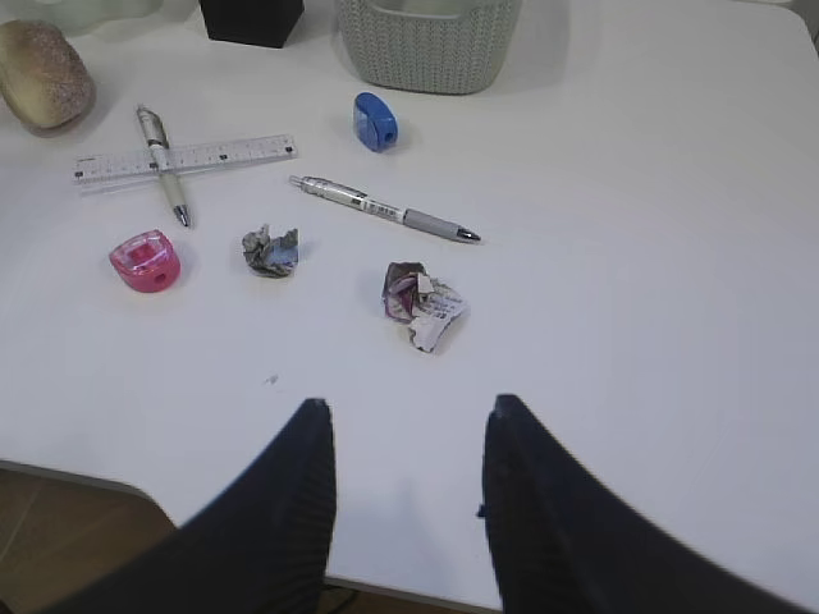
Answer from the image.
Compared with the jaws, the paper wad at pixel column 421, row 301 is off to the right.
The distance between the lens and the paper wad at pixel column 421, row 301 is 0.389 m.
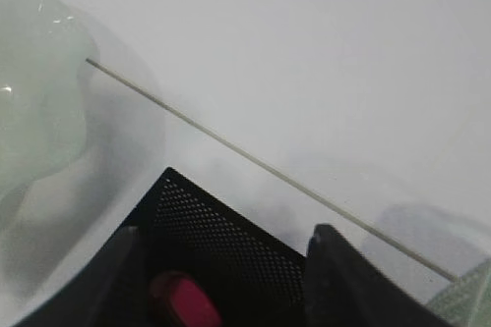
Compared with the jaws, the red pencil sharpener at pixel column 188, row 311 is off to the left.
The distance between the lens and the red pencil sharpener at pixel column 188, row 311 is 0.216 m.
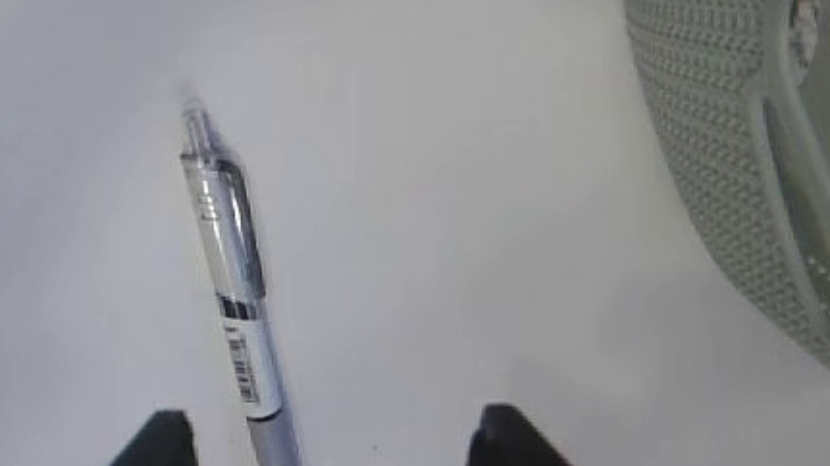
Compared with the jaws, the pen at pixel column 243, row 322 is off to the left.
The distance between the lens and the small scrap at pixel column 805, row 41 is 0.288 m.
